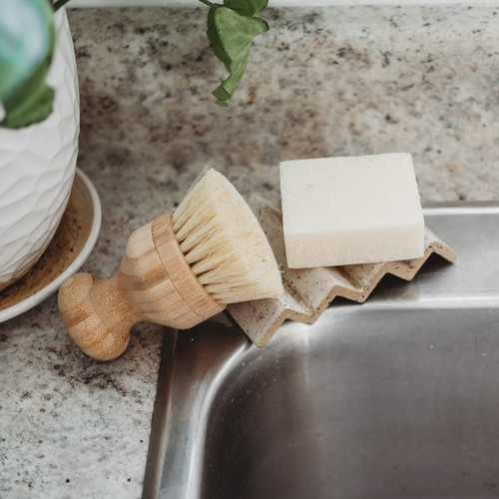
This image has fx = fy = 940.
How far away does the ceramic soap dish seen at (315, 280) sit from the point where this was shot? Round it.
approx. 53 cm
What distance separates the brush head seen at (225, 242) from the camera? Round it.
approx. 46 cm
So how far is the soap bar seen at (350, 211) from the brush head seen at (225, 242)? Round it.
approx. 9 cm
How much distance separates the camera from the green leaf seen at (233, 43)? Round it.
approx. 50 cm
I'm trying to figure out if the spot at pixel (447, 377) or the bamboo dish brush seen at (175, 271) is closer to the camera. Which?
the bamboo dish brush seen at (175, 271)
